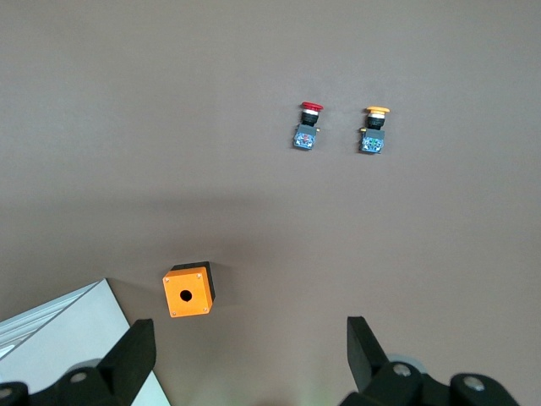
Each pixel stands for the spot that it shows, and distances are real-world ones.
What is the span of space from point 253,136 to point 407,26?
1.059 feet

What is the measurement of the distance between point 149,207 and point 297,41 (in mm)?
403

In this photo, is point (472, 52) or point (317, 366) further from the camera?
point (317, 366)

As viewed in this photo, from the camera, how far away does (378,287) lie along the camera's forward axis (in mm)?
637

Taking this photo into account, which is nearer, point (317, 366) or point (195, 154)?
point (195, 154)

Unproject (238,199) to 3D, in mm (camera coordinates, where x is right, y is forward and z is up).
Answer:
(-63, 614, 10)

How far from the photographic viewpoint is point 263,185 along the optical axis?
608mm

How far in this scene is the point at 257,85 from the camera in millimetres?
577

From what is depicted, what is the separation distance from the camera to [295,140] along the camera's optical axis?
56.8cm

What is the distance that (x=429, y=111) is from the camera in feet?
1.89

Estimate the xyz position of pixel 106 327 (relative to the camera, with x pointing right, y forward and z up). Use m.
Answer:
(-0.301, 0.588, -0.224)

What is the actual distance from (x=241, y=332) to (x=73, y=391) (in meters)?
0.60

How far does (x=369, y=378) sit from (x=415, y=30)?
1.984 feet

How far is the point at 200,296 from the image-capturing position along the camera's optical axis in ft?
1.91

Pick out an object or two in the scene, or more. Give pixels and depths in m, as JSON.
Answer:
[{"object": "yellow-capped button", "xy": [374, 131], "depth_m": 0.558}]

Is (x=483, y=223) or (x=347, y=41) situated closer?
(x=347, y=41)

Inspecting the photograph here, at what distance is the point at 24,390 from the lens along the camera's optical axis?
9.8 centimetres

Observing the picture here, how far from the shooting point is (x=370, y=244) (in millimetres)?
622
